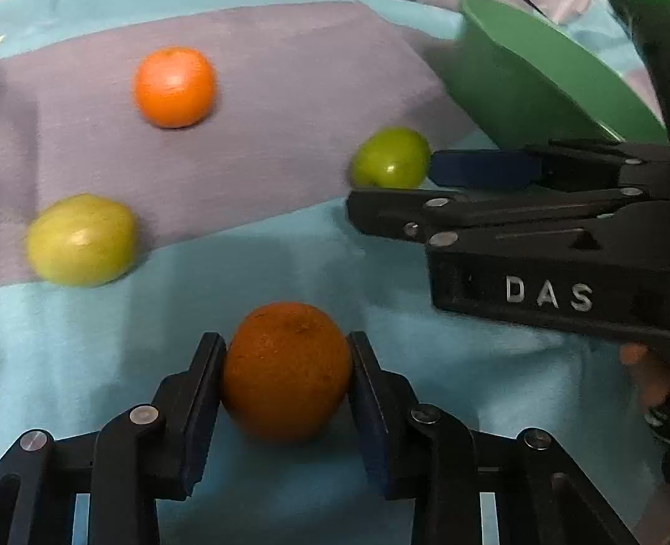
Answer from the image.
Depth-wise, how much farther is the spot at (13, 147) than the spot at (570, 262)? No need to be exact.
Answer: 7 cm
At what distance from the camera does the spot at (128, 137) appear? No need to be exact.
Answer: 17 cm
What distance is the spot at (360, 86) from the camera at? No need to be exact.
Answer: 21 cm
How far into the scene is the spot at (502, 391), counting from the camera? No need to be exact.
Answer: 12 cm
